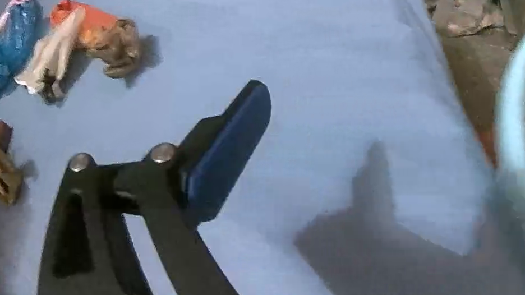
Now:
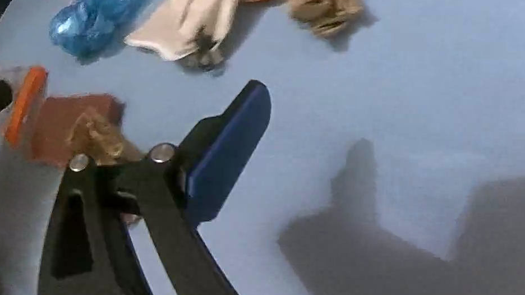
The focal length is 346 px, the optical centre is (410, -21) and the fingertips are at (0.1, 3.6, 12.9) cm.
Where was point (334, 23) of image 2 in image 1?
[121, 65]
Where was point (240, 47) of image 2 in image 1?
[75, 83]
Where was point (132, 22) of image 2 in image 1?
[23, 65]
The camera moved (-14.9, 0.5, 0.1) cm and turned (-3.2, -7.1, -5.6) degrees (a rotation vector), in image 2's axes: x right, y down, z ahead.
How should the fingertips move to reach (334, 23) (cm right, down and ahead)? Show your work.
Match in image 1: (121, 65)
Lens distortion: too large to triangulate
Estimated depth ≈ 21.6 cm
Right of the camera = (x − centre x) × depth / focal length = (334 − 410) × 21.6 / 346 = -4.7 cm
Down from the camera = (y − centre y) × depth / focal length = (23 − (-21)) × 21.6 / 346 = 2.7 cm
Offset = (right, down, depth) − fingertips = (-4.7, 2.7, 21.6) − (0.1, 3.6, 12.9) = (-4.8, -0.9, 8.7) cm
Would the fingertips close on that exact spot? no
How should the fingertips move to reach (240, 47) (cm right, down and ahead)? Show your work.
Match in image 1: (75, 83)
Lens distortion: too large to triangulate
Estimated depth ≈ 21.1 cm
Right of the camera ≈ -11.5 cm
Down from the camera ≈ 4.6 cm
Offset = (right, down, depth) − fingertips = (-11.5, 4.6, 21.1) − (0.1, 3.6, 12.9) = (-11.6, 1.0, 8.2) cm
Would the fingertips close on that exact spot? no
